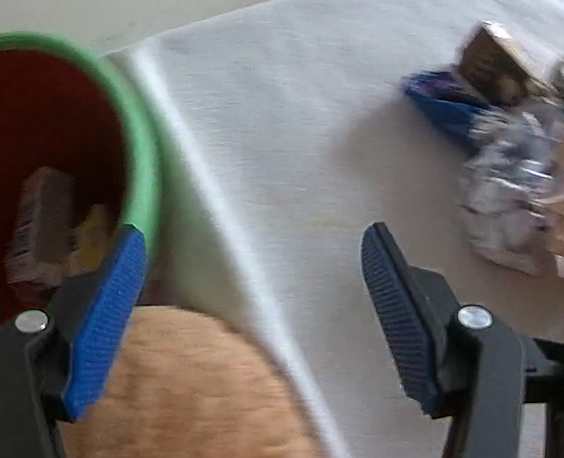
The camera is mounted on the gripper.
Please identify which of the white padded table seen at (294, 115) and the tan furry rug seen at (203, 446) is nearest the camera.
The tan furry rug, by the look of it.
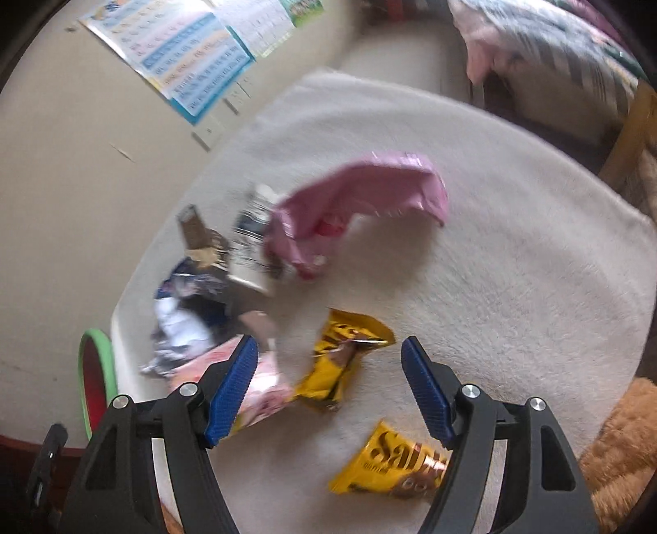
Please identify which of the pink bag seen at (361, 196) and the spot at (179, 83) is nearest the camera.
The pink bag seen at (361, 196), by the look of it.
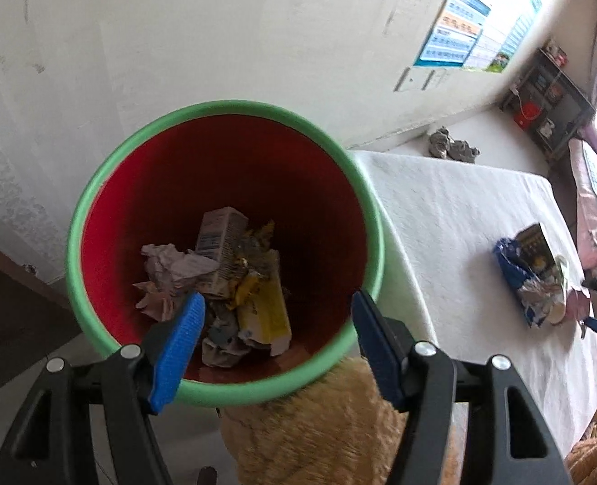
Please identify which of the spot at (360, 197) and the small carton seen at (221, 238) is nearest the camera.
The spot at (360, 197), by the look of it.
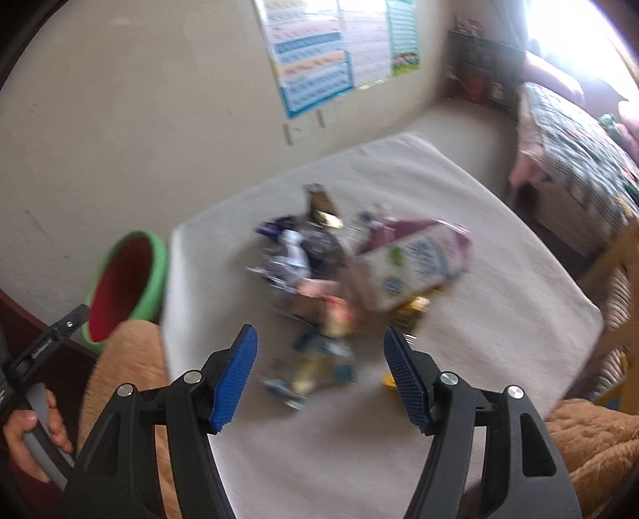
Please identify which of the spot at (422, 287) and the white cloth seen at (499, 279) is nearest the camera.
The spot at (422, 287), by the look of it.
